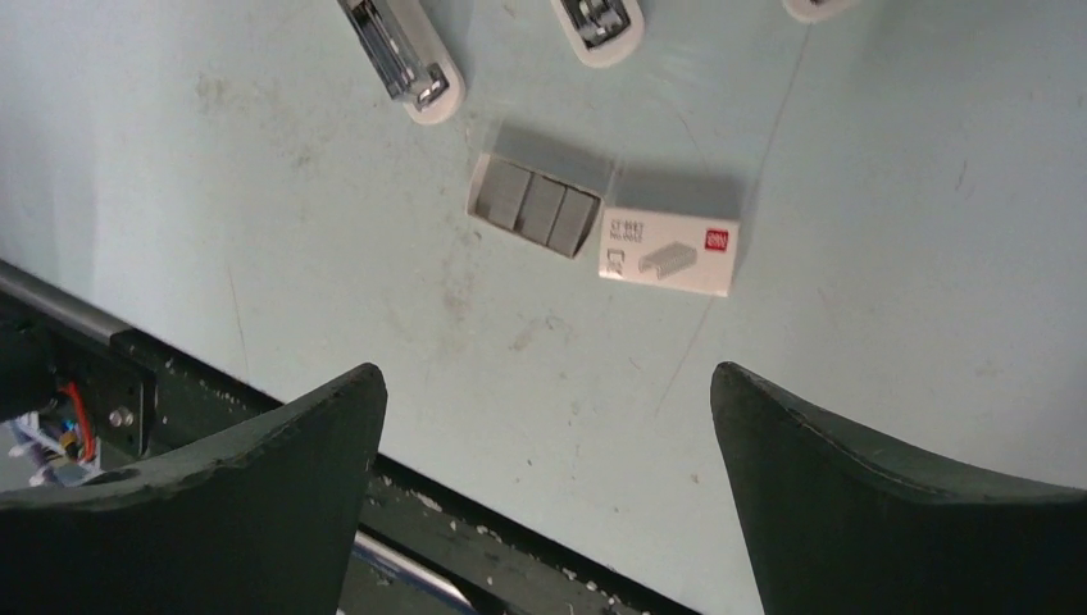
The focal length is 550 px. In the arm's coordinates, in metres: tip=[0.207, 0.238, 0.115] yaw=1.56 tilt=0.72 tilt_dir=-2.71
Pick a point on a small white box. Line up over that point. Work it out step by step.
Small white box: at (669, 250)
Going straight down, the gripper lands at: (632, 291)
Gap right in the image ≈ 0.018 m
Gap up in the image ≈ 0.021 m
Image right, in the arm's axes = (cos(yaw), sin(yaw)) = (cos(1.56), sin(1.56)) = (0.011, 1.000)
Image up, in the arm's axes = (-sin(yaw), cos(yaw)) = (-1.000, 0.011)
Move = gap right × image right + gap up × image up = 0.018 × (0.011, 1.000) + 0.021 × (-1.000, 0.011) = (-0.021, 0.018) m
Goal = tip + move = (0.207, 0.238) + (-0.021, 0.018) = (0.186, 0.256) m
Length of the move = √((-0.021)² + 0.018²) = 0.028 m
Lined up before the move (within 0.02 m)? 0.028 ≥ 0.02, so no
